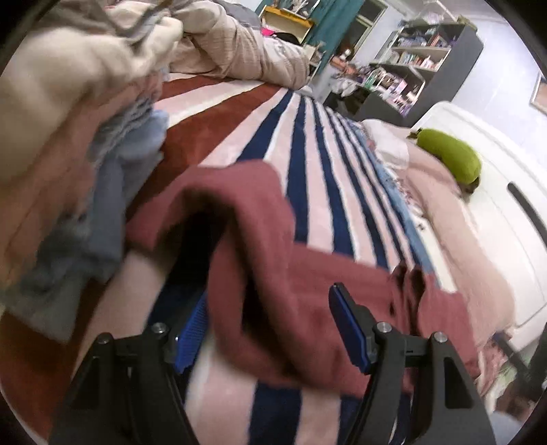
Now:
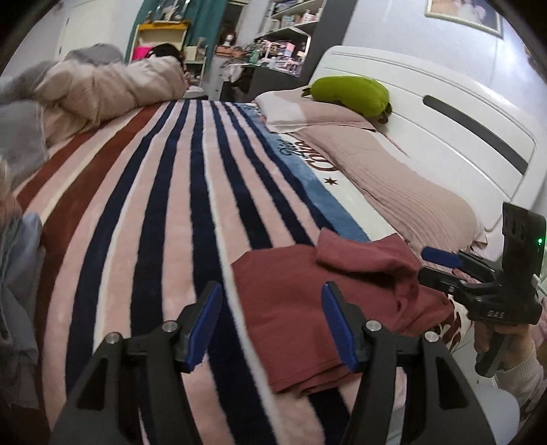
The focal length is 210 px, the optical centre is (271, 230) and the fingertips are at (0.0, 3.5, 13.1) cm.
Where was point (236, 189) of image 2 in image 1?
[359, 198]
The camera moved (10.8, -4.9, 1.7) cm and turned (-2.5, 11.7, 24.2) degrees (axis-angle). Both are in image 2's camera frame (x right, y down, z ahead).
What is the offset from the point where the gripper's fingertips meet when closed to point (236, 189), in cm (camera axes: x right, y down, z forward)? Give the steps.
Match in image 1: (359, 198)
Lens distortion: too large to triangulate
Depth by eye ≈ 36.1 cm
Right of the camera ≈ -6.2 cm
Down from the camera ≈ -7.3 cm
From the fingertips = (right, down, depth) - fingertips = (-6.2, -7.3, 36.1) - (0.0, 3.5, 13.1) = (-6.2, -10.8, 23.0) cm
Between the fingers? no
